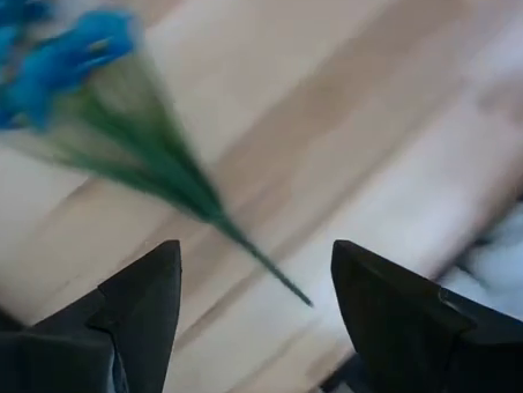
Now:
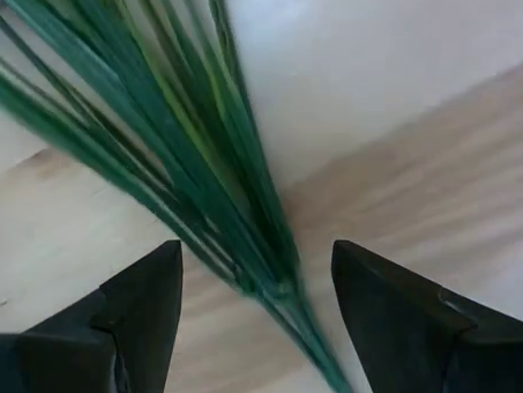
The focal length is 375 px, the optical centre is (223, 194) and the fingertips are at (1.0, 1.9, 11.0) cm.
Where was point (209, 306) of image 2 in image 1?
[186, 237]
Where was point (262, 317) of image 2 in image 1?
[213, 232]
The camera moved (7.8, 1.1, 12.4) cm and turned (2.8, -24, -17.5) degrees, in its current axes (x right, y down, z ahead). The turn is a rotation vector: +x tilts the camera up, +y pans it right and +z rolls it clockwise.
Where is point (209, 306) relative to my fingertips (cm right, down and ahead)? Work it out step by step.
In image 1: (186, 237)
Lens distortion: small
Without the rotation = (186, 237) rotated by (-2.8, 24, 17.5) degrees = (330, 269)
Parallax in x = 330 - 209 = 121 px
Pixels from centre = 330 - 223 = 107 px
Depth = (focal length * move right - pixels from centre * move ahead) / parallax = (375 * 7.8 - 107 * 12.4) / 121 = (2925 - 1326.8) / 121 = 1598.2 / 121 = 13.2 cm
Right of the camera = (x - centre x) * depth / focal length = (209 - 223) * 13.2 / 375 = -0.5 cm
Down from the camera = (y - centre y) * depth / focal length = (306 - 194) * 13.2 / 375 = 3.9 cm
Offset = (right, down, depth) - fingertips = (-0.5, 3.9, 13.2) - (1.0, 1.9, 11.0) = (-1.5, 2.0, 2.2) cm
Would the fingertips close on that exact spot? no
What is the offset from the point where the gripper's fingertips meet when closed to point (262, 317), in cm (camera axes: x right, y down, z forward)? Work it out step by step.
In image 1: (213, 232)
Lens distortion: small
Without the rotation = (213, 232) rotated by (-2.8, 24, 17.5) degrees = (360, 274)
Parallax in x = 360 - 262 = 98 px
Pixels from centre = 360 - 223 = 137 px
Depth = (focal length * move right - pixels from centre * move ahead) / parallax = (375 * 7.8 - 137 * 12.4) / 98 = (2925 - 1698.8) / 98 = 1226.2 / 98 = 12.5 cm
Right of the camera = (x - centre x) * depth / focal length = (262 - 223) * 12.5 / 375 = 1.3 cm
Down from the camera = (y - centre y) * depth / focal length = (317 - 194) * 12.5 / 375 = 4.1 cm
Offset = (right, down, depth) - fingertips = (1.3, 4.1, 12.5) - (1.0, 1.9, 11.0) = (0.3, 2.2, 1.5) cm
Would the fingertips close on that exact spot? no
